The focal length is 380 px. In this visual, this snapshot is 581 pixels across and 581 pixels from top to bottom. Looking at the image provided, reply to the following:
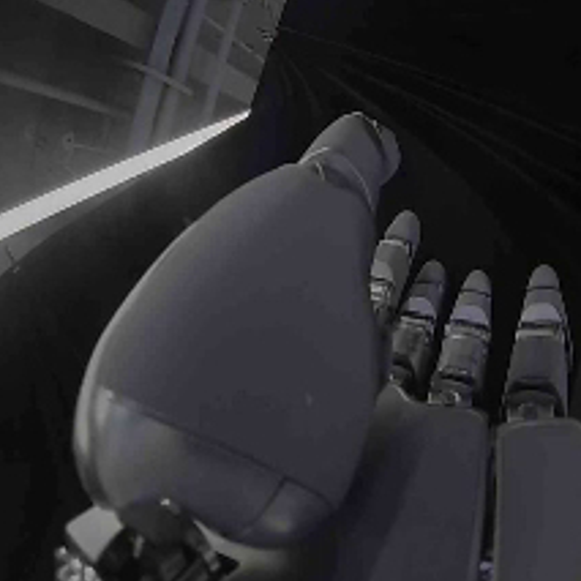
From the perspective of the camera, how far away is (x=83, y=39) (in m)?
1.94

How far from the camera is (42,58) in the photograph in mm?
1779

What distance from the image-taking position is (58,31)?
1782 mm

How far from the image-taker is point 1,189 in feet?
6.37

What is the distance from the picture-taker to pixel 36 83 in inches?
71.67

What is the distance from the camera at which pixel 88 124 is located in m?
2.20
